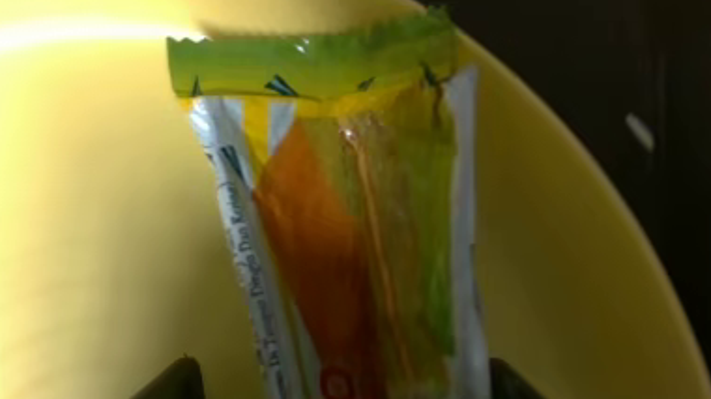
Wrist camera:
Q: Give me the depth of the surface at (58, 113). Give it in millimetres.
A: 104 mm.
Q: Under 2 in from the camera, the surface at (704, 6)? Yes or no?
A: No.
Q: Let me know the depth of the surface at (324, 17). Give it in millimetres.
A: 101 mm.
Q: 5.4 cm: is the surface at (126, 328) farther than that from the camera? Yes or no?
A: Yes.
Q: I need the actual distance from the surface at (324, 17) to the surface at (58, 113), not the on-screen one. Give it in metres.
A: 0.049 m.
